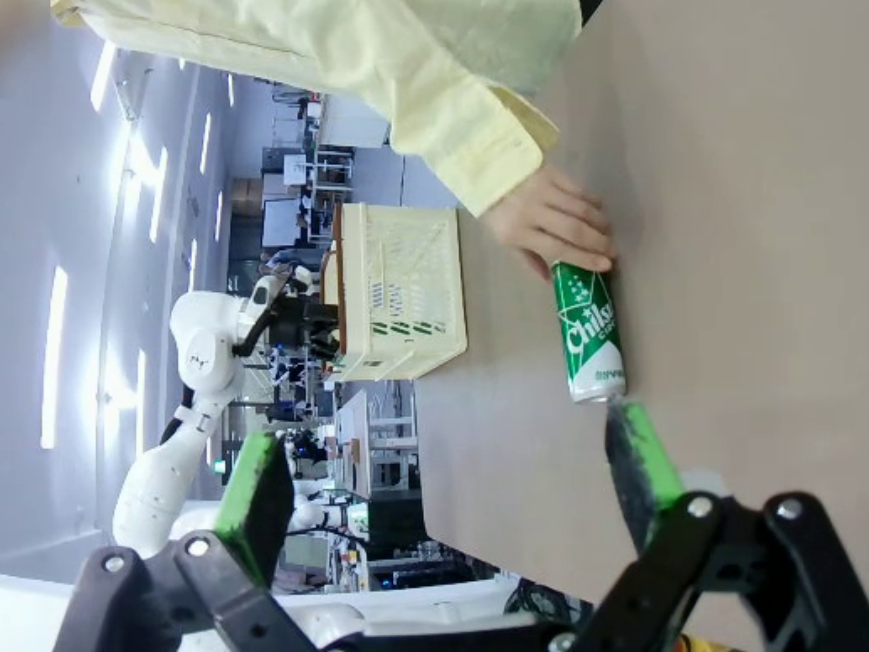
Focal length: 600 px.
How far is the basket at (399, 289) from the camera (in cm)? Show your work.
Physical span ≈ 19.6 cm
Edge pixels: (343, 292), (463, 292)
Span in pixels = 463 - 343 = 120 px
Depth = focal length * physical span / span in pixels = 600 * 19.6 / 120 = 98.0 cm
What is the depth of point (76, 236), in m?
3.327
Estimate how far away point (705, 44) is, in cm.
42.4
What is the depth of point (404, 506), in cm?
322.8
